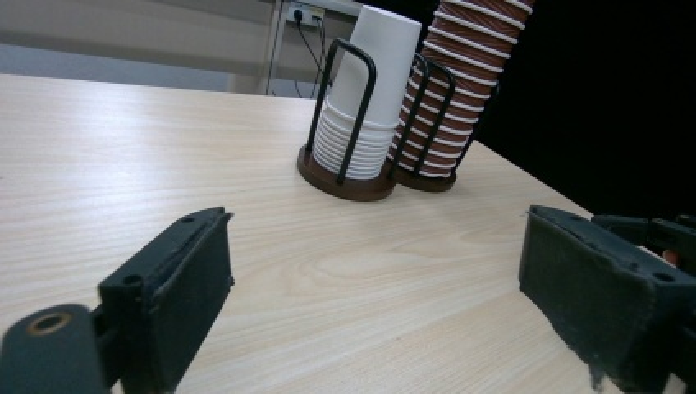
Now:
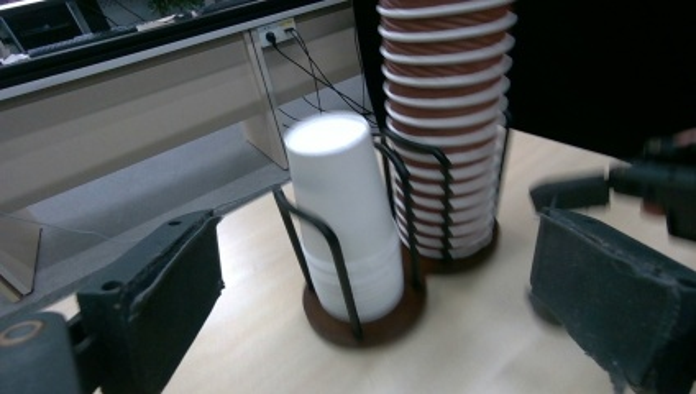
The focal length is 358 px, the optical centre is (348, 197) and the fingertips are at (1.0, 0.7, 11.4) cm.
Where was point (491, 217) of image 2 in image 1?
[455, 164]
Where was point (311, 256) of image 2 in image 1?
[329, 103]
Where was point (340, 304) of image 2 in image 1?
[336, 152]
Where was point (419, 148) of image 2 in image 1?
[440, 69]
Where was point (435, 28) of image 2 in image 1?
[480, 3]
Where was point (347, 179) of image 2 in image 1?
[395, 43]
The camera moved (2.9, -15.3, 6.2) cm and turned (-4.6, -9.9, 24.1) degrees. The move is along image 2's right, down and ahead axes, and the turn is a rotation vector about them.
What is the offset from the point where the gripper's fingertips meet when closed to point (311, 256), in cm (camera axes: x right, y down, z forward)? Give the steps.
Match in image 1: (329, 103)
Lens distortion: small
With the camera's turn undone = (329, 103) rotated by (4.6, 9.9, -24.1) degrees = (346, 76)
Disparity in y = 76 - 256 = -180 px
Pixels from centre = 76 - 197 = -121 px
Depth = (focal length * move down - pixels from centre * move ahead) / disparity = (358 * (-15.3) - (-121) * 6.2) / (-180) = (-5477.4 - (-750.2)) / (-180) = -4727.2 / (-180) = 26.3 cm
Right of the camera = (x - centre x) * depth / focal length = (311 - 348) * 26.3 / 358 = -2.7 cm
Down from the camera = (y - centre y) * depth / focal length = (256 - 197) * 26.3 / 358 = 4.3 cm
From the fingertips = (right, down, depth) - fingertips = (-2.7, 4.3, 26.3) - (1.0, 0.7, 11.4) = (-3.7, 3.6, 14.9) cm
Between the fingers? no
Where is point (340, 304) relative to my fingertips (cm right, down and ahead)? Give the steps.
Match in image 1: (336, 152)
Lens distortion: small
With the camera's turn undone = (336, 152) rotated by (4.6, 9.9, -24.1) degrees = (373, 119)
Disparity in y = 119 - 304 = -185 px
Pixels from centre = 119 - 197 = -78 px
Depth = (focal length * move down - pixels from centre * move ahead) / disparity = (358 * (-15.3) - (-78) * 6.2) / (-185) = (-5477.4 - (-483.6)) / (-185) = -4993.8 / (-185) = 27.0 cm
Right of the camera = (x - centre x) * depth / focal length = (340 - 348) * 27.0 / 358 = -0.6 cm
Down from the camera = (y - centre y) * depth / focal length = (304 - 197) * 27.0 / 358 = 8.1 cm
From the fingertips = (right, down, depth) - fingertips = (-0.6, 8.1, 27.0) - (1.0, 0.7, 11.4) = (-1.6, 7.4, 15.6) cm
Between the fingers? no
